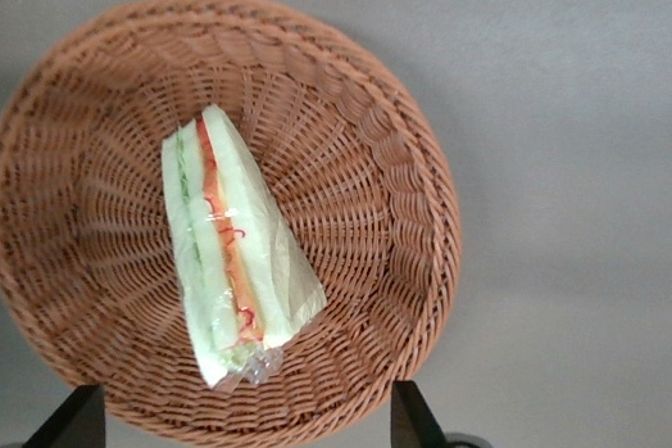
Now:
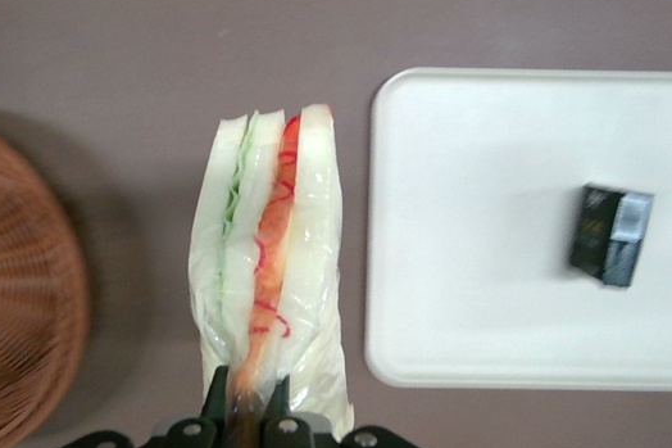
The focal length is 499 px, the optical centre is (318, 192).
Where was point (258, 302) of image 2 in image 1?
moved
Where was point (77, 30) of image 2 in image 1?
out of view
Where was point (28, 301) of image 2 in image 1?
[340, 265]
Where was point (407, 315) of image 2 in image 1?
out of view
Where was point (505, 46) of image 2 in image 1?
out of view
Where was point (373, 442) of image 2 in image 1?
on the gripper
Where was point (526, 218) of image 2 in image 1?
out of view
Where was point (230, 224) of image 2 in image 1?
moved
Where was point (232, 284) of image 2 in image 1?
moved
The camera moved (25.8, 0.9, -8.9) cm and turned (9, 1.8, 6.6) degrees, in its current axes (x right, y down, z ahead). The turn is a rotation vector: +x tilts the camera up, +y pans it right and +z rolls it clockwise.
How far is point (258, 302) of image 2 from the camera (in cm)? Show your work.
In image 1: it moved, so can't triangulate
Depth by eye ≈ 14.9 cm
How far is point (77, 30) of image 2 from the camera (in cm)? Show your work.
In image 1: out of view, so can't triangulate
Depth by eye ≈ 40.3 cm
